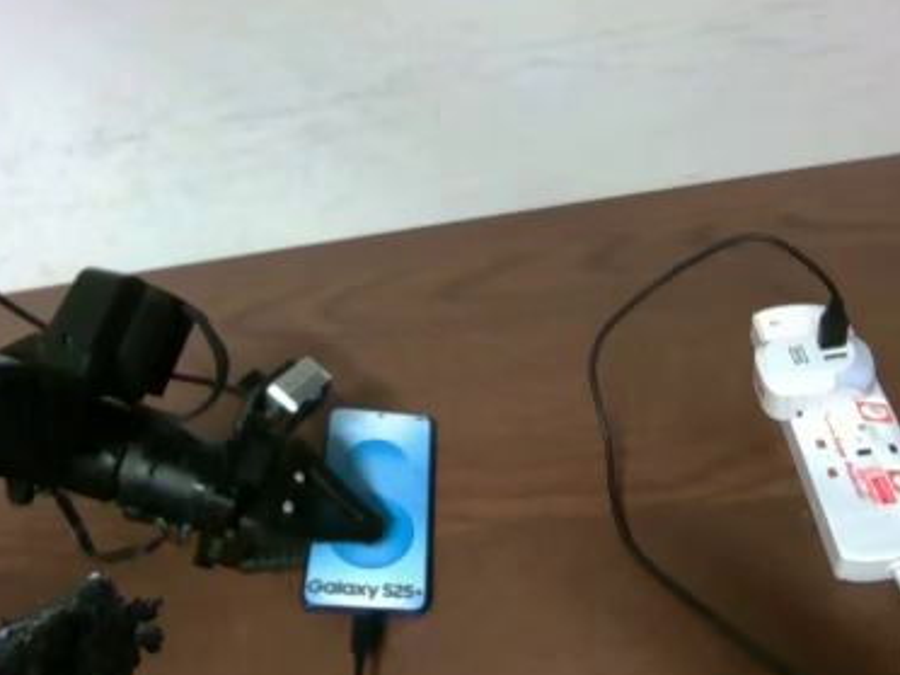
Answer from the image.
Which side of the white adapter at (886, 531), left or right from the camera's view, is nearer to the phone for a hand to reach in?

left

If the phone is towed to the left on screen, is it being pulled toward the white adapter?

no

